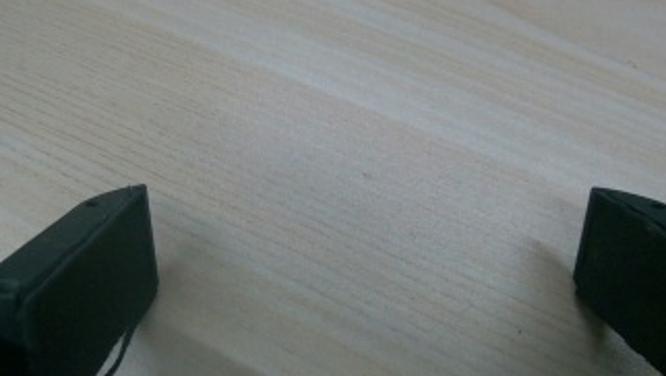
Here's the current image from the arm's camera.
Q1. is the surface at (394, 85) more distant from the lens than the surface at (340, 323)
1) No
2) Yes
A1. 2

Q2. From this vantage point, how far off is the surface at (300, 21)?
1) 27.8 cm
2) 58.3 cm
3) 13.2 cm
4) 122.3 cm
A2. 3

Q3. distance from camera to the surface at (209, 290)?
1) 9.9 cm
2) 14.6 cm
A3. 1

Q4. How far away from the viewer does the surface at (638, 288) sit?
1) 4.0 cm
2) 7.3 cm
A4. 2

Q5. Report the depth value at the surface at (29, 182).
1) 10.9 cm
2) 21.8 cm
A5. 1

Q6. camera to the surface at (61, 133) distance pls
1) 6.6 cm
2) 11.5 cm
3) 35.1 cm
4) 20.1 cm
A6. 2

